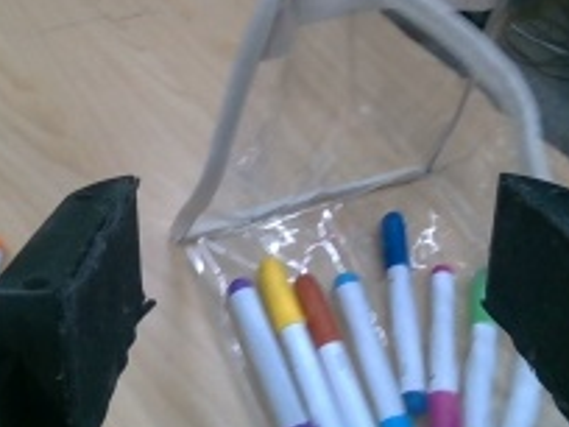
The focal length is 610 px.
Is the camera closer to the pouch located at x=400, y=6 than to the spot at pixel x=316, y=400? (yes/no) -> yes
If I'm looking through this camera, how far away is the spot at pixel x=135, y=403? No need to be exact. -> Maybe 31 centimetres.
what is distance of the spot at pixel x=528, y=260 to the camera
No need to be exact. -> The depth is 9 centimetres.
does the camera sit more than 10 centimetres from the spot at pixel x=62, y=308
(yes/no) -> no
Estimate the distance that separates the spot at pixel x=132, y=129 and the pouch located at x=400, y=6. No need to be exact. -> It comes to 26 centimetres.
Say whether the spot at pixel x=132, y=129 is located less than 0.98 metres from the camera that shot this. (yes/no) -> yes
